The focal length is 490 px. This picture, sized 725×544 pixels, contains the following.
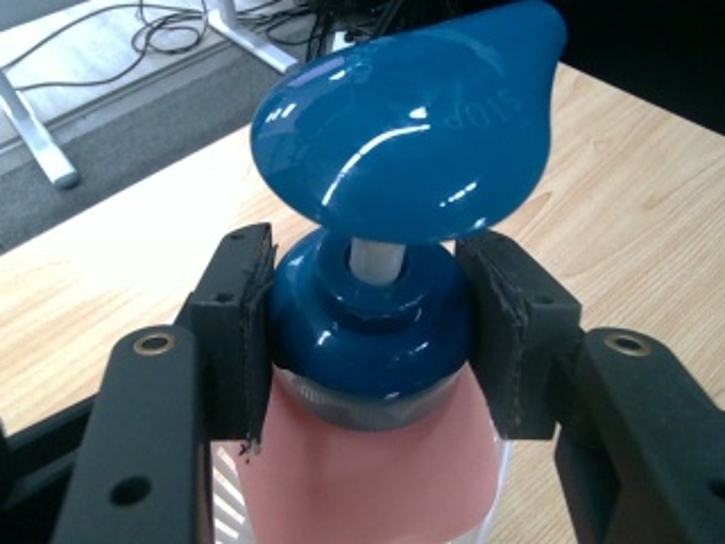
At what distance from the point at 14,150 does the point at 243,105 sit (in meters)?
0.682

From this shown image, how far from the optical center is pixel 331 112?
0.216ft

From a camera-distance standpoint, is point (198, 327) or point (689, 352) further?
point (689, 352)

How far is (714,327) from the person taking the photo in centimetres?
29.7

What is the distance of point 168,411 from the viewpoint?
5.9 centimetres

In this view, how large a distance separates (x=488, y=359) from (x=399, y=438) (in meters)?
0.025

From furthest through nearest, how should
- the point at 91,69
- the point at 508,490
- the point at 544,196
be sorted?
the point at 91,69 > the point at 544,196 > the point at 508,490

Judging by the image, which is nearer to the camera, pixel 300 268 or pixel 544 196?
pixel 300 268

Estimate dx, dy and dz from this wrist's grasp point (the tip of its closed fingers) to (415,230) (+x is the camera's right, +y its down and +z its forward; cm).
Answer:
(0.4, -0.8, -4.5)

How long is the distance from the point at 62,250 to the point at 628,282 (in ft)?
1.235

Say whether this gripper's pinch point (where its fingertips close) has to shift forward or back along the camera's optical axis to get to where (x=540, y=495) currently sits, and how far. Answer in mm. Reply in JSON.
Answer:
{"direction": "forward", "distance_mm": 129}

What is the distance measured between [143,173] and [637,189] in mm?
1263

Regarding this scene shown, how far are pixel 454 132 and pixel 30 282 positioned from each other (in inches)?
13.49

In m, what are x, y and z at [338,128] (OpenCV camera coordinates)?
(-0.003, -0.019, 0.065)

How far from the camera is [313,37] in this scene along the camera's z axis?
5.657 ft

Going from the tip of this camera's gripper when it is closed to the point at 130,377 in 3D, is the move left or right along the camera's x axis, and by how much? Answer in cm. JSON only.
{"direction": "left", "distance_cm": 3.5}

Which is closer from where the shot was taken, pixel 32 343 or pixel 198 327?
pixel 198 327

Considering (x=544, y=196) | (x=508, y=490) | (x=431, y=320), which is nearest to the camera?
(x=431, y=320)

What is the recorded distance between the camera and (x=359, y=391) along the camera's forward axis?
9.1 cm

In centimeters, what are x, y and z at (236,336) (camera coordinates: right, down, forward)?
(-2.1, 1.1, 7.9)

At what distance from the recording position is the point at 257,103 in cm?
150.9

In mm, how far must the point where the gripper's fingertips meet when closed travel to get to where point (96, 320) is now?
253

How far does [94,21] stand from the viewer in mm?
1813

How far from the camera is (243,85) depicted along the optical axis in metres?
1.562

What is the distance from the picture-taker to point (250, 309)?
85 millimetres

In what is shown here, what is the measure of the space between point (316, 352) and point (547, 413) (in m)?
0.042

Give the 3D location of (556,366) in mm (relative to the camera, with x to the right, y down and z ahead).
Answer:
(32, 16, 83)
